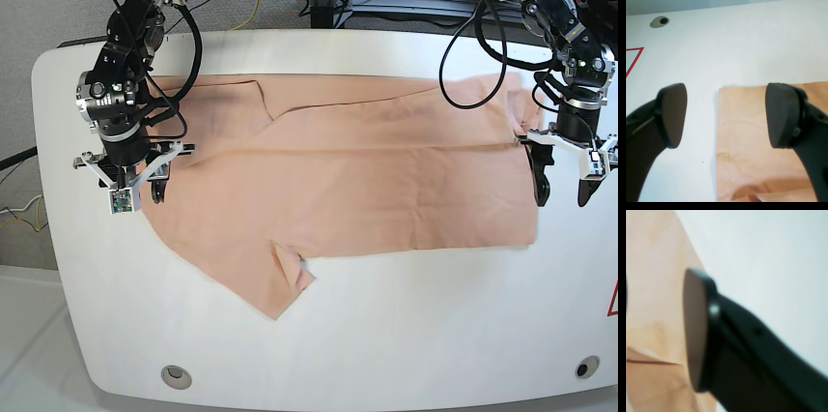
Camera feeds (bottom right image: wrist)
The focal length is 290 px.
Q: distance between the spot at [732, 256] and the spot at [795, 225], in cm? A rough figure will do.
8 centimetres
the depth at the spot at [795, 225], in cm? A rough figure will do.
32 centimetres
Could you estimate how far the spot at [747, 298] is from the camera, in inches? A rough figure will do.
11 inches
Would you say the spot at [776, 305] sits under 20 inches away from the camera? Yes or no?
yes
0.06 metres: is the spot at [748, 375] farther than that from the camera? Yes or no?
yes
